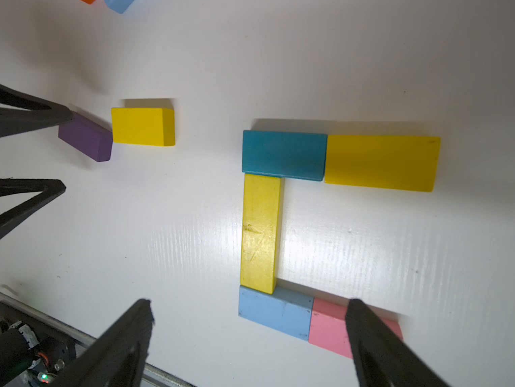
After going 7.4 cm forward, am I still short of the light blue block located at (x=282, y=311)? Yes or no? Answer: no
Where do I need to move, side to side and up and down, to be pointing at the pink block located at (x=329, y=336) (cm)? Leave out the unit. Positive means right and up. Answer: [6.2, -8.0]
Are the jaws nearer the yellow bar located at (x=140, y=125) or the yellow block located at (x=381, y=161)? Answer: yellow block
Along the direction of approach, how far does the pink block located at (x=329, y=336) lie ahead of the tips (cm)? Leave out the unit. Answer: 4.3
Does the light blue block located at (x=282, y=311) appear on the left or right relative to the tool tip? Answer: right
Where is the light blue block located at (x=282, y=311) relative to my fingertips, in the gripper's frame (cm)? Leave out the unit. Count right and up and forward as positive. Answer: [2.8, -7.4, 5.8]
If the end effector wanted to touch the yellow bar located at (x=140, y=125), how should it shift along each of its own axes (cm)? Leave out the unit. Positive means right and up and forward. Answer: [-9.3, 4.5, 13.5]
